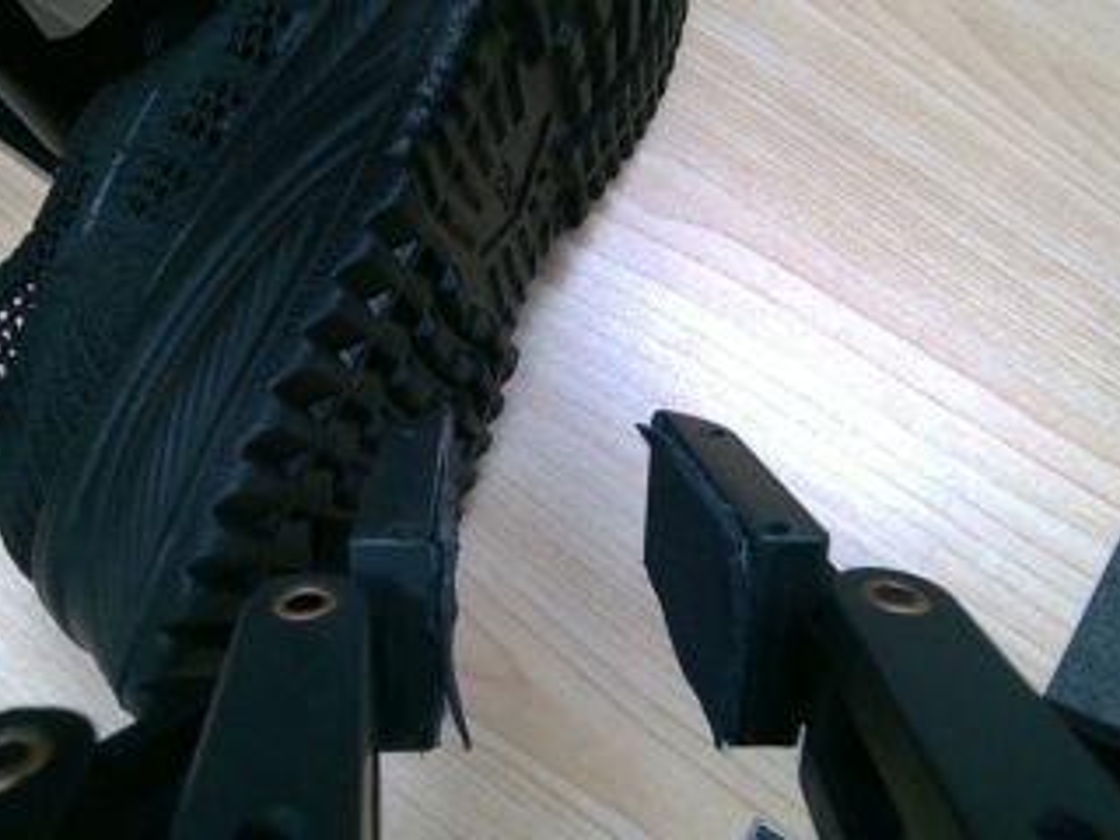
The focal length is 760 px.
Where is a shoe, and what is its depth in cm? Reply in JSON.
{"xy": [327, 180], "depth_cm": 11.8}
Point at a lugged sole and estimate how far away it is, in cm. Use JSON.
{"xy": [509, 145], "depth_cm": 14.6}
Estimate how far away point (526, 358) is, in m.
0.200
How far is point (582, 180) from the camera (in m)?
0.180
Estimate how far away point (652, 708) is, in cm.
17.5
